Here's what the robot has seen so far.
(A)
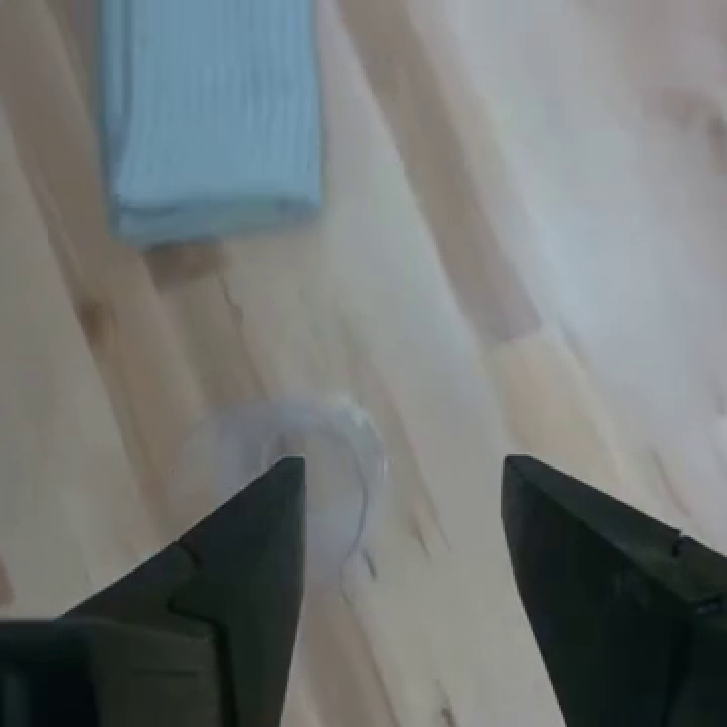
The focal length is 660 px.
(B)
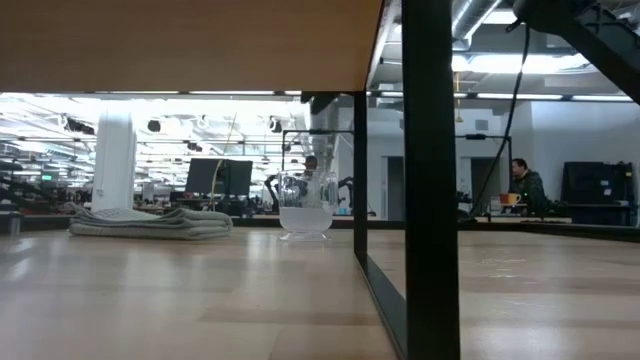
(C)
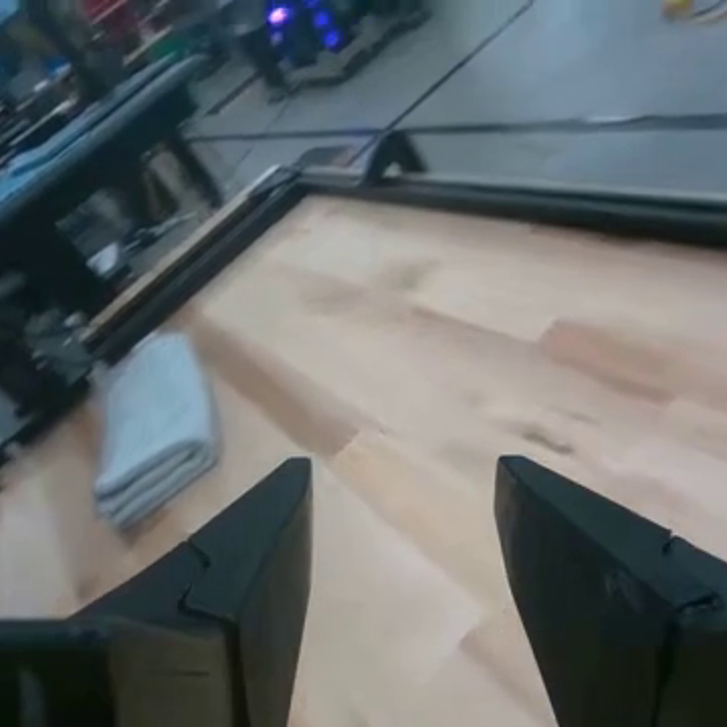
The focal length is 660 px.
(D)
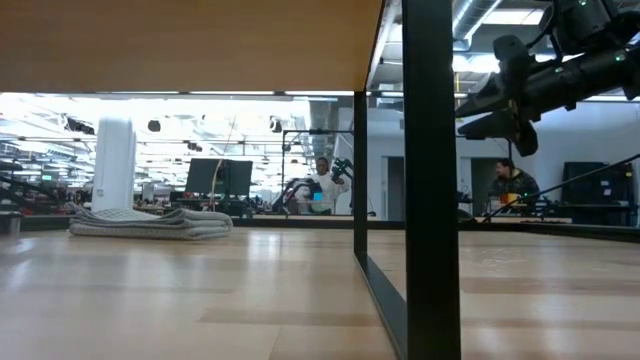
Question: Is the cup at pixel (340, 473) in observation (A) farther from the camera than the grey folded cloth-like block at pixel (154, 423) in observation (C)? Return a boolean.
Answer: False

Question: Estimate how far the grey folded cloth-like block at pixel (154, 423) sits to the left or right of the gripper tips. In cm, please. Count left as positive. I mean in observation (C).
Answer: 15.6

